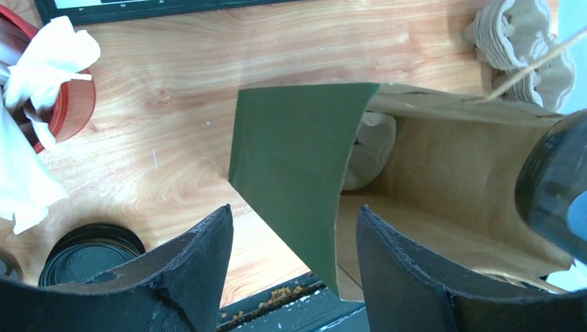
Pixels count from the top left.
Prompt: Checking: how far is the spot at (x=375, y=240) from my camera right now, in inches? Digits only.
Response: 4.4

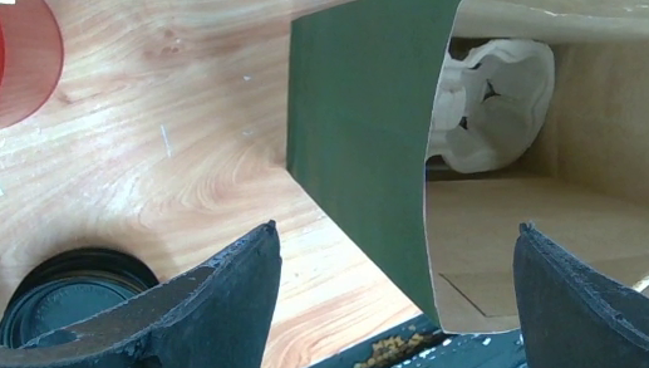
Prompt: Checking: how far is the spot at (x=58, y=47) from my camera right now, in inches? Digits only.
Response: 14.3

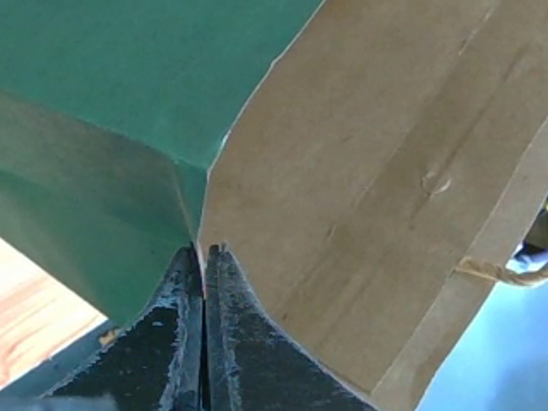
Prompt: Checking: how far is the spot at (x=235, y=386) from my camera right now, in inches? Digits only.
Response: 3.2

